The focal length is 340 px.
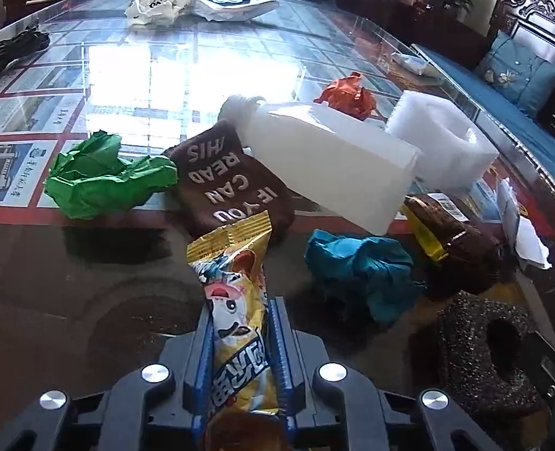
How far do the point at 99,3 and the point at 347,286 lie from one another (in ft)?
2.625

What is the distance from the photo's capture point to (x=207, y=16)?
0.490 metres

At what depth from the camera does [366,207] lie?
188 millimetres

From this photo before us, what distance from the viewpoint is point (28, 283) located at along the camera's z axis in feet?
0.425

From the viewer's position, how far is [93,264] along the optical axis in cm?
14.9

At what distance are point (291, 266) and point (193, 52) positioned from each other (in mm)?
336

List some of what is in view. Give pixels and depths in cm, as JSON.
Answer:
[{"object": "yellow snack wrapper", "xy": [236, 266], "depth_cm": 12.1}, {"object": "brown printed pouch", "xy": [231, 184], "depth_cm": 19.9}, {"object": "white plastic jug", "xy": [330, 157], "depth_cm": 18.8}]

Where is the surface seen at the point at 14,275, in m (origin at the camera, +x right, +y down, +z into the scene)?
(-0.131, 0.025, 0.129)

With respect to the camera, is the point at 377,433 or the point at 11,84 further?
the point at 11,84

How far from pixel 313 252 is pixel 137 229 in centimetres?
9.5

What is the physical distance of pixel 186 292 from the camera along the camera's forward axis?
0.505 ft

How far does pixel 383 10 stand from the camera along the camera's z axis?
142.5 centimetres

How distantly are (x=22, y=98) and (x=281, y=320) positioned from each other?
0.313 metres

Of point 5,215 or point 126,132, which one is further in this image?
point 126,132

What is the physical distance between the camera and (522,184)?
37.2 centimetres

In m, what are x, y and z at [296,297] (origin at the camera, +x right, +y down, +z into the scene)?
(0.010, 0.036, 0.168)

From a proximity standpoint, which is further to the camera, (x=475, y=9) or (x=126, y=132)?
(x=475, y=9)

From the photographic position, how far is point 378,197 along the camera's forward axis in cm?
18.1
